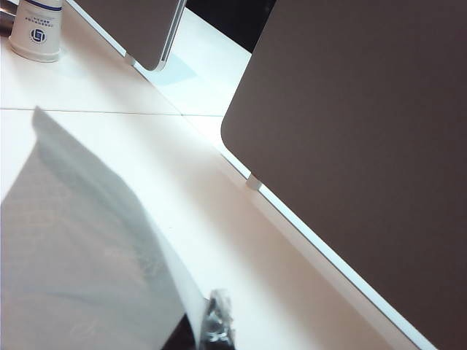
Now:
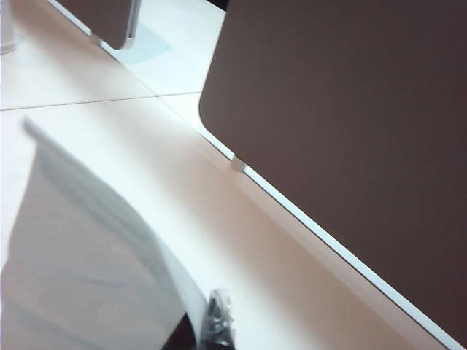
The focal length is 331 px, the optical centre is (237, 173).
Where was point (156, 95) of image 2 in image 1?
[181, 114]
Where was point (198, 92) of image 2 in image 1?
[221, 115]
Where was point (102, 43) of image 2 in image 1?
[135, 63]
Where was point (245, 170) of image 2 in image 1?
[260, 188]
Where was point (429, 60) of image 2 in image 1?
[441, 94]
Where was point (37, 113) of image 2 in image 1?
[74, 116]
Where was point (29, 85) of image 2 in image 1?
[68, 92]
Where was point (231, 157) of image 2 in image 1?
[247, 176]
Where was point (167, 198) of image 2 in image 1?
[186, 204]
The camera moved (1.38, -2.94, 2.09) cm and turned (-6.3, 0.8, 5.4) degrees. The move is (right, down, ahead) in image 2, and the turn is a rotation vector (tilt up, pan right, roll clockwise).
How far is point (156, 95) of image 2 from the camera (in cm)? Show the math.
Same point in image 1: (181, 114)
Lens distortion: small
Corrected for the turn = (181, 114) rotated by (6.3, -0.8, -5.4) degrees = (168, 81)
Disparity in y = 81 − 95 = -14 px
Pixels from centre = 81 − 173 = -92 px
Depth = (focal length × move down − pixels from centre × move ahead) ÷ disparity = (331 × (-2.94) − (-92) × 2.09) ÷ (-14) = (-973.14 − (-192.28)) ÷ (-14) = -780.86 ÷ (-14) = 55.8 cm
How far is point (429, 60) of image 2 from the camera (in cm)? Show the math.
Same point in image 1: (441, 94)
Lens distortion: small
Corrected for the turn = (441, 94) rotated by (6.3, -0.8, -5.4) degrees = (432, 36)
Disparity in y = 36 − 60 = -24 px
Pixels from centre = 36 − 173 = -137 px
Depth = (focal length × move down − pixels from centre × move ahead) ÷ disparity = (331 × (-2.94) − (-137) × 2.09) ÷ (-24) = (-973.14 − (-286.33)) ÷ (-24) = -686.81 ÷ (-24) = 28.6 cm
